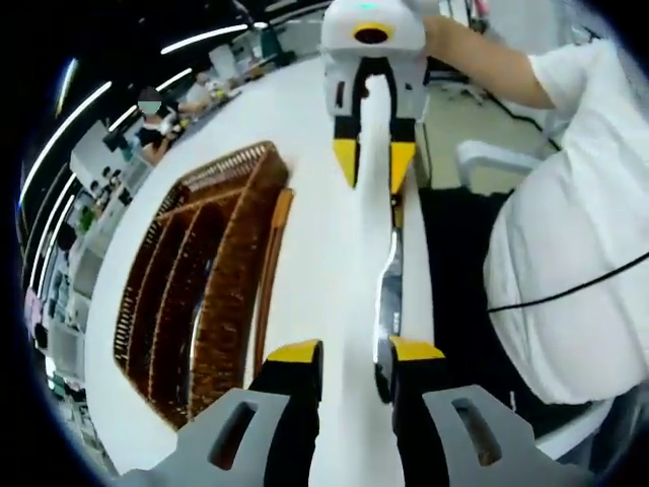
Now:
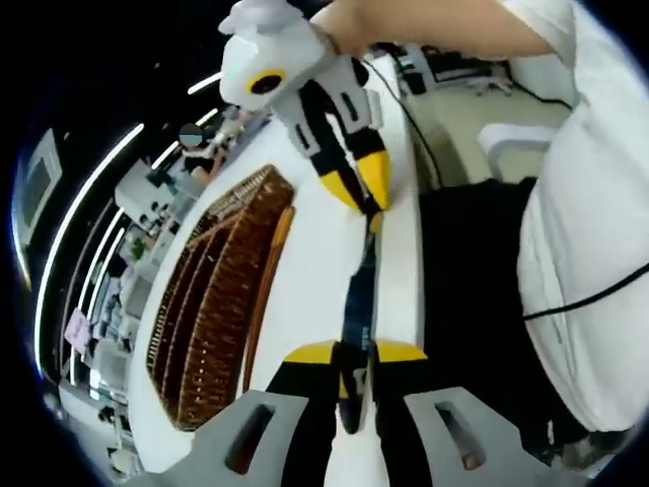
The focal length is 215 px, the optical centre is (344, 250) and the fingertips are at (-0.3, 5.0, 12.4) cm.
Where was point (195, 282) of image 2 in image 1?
[179, 262]
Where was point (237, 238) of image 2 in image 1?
[239, 216]
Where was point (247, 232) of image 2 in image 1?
[248, 211]
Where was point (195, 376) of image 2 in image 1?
[201, 374]
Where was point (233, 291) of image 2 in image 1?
[233, 275]
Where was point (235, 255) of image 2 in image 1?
[237, 234]
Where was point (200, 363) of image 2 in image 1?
[204, 356]
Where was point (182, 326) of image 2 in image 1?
[165, 312]
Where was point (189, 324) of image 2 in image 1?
[177, 310]
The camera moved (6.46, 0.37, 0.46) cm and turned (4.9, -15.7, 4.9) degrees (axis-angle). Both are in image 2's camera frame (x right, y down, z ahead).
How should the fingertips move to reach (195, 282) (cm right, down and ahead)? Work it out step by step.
Same point in image 1: (179, 262)
Lens distortion: large, but it has little effect on this depth
Corrected for the turn = (179, 262) rotated by (-4.9, 15.7, -4.9) degrees = (259, 287)
Parallax in x = 259 - 195 = 64 px
Pixels from centre = 259 - 344 = -85 px
Depth = (focal length * move right - pixels from centre * move ahead) / parallax = (215 * 6.46 - (-85) * 0.46) / 64 = (1388.9 - (-39.1)) / 64 = 1428 / 64 = 22.3 cm
Right of the camera: about -19.1 cm
Down from the camera: about 4.1 cm
From the fingertips = (right, down, depth) - fingertips = (-19.1, 4.1, 22.3) - (-0.3, 5.0, 12.4) = (-18.8, -0.9, 9.9) cm
If I closed now, would that point be between the fingertips? no
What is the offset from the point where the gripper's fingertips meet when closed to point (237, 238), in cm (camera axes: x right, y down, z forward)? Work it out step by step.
Same point in image 1: (239, 216)
Lens distortion: small
Corrected for the turn = (239, 216) rotated by (-4.9, 15.7, -4.9) degrees = (304, 243)
Parallax in x = 304 - 237 = 67 px
Pixels from centre = 304 - 344 = -40 px
Depth = (focal length * move right - pixels from centre * move ahead) / parallax = (215 * 6.46 - (-40) * 0.46) / 67 = (1388.9 - (-18.4)) / 67 = 1407.3 / 67 = 21.0 cm
Right of the camera: about -11.5 cm
Down from the camera: about -1.2 cm
From the fingertips = (right, down, depth) - fingertips = (-11.5, -1.2, 21.0) - (-0.3, 5.0, 12.4) = (-11.2, -6.2, 8.6) cm
If I closed now, would that point be between the fingertips? no
